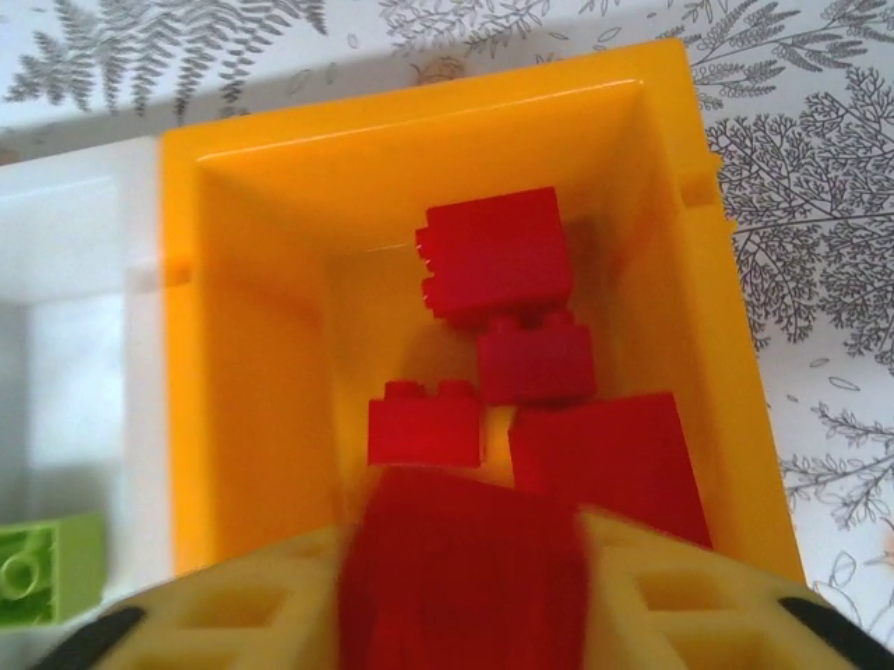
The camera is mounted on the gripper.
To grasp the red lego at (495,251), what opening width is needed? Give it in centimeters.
3.9 centimetres.
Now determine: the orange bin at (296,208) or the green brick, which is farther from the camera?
The green brick.
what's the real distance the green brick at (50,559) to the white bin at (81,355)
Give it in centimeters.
7.3 centimetres.
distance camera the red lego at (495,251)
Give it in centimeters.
15.6 centimetres.
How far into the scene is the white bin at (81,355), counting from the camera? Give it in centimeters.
20.5 centimetres.
